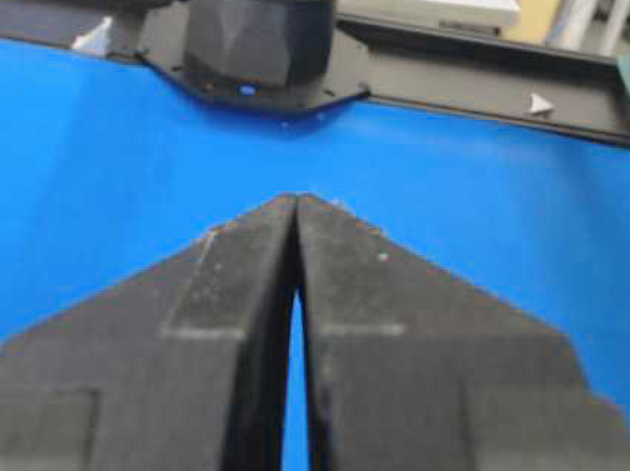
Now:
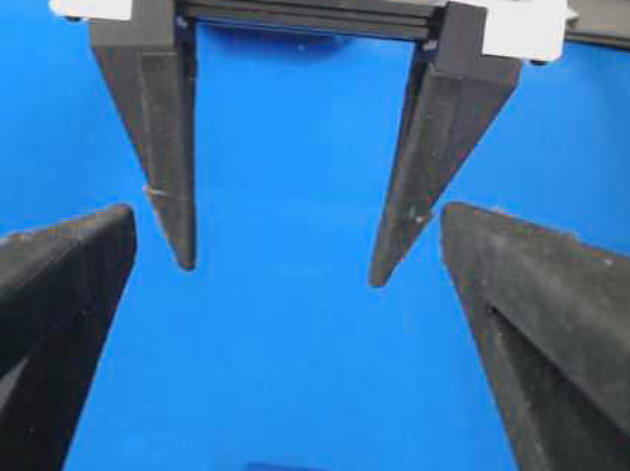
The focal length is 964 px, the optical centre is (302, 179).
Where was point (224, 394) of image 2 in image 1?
hidden
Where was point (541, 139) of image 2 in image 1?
[516, 224]
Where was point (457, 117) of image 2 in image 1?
moved
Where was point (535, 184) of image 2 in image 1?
[509, 267]
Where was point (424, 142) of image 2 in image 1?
moved
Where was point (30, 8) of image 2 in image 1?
[20, 73]
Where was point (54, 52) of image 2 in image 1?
[41, 117]
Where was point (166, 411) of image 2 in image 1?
out of view
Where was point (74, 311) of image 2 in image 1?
on the gripper
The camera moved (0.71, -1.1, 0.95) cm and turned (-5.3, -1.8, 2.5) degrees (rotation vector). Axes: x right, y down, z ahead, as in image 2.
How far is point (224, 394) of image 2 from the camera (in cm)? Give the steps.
In image 1: hidden, so can't triangulate
Estimated depth ≈ 49.3 cm
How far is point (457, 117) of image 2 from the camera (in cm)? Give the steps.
In image 1: it moved, so can't triangulate
Estimated depth ≈ 25.0 cm
